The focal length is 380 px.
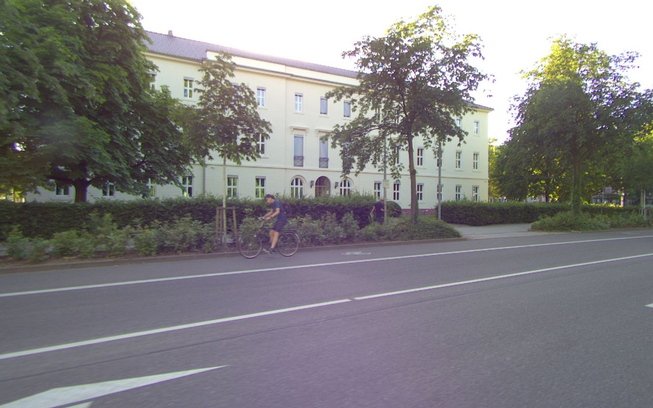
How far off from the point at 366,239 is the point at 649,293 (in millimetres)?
8941

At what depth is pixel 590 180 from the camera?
36.9 meters

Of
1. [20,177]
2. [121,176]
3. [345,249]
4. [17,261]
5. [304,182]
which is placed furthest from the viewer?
[304,182]

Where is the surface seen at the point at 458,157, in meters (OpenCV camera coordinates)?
(16.44, -5.61, 48.51)

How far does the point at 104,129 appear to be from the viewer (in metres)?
17.0

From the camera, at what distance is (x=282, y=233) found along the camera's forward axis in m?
11.1

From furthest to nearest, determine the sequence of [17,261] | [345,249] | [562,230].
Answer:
[562,230], [345,249], [17,261]

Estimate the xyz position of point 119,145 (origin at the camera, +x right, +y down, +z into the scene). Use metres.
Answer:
(-9.82, -2.66, 17.73)

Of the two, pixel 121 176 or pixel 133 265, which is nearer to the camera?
pixel 133 265

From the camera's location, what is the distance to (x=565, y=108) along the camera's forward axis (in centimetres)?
2110

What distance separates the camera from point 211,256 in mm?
10786

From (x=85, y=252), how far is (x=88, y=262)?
1.97 feet

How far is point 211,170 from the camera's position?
3303cm

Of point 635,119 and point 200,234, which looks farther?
point 635,119

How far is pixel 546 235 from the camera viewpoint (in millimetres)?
17285

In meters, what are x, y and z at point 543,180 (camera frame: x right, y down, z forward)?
(21.23, -2.25, 38.43)

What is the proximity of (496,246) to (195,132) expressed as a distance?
10.4m

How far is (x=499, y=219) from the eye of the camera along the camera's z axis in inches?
1153

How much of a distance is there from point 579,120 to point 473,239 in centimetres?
1178

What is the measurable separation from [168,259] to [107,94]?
10.7 meters

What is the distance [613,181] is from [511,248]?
119 feet

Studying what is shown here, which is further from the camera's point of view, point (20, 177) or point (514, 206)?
point (514, 206)

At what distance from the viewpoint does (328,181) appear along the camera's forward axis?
1556 inches
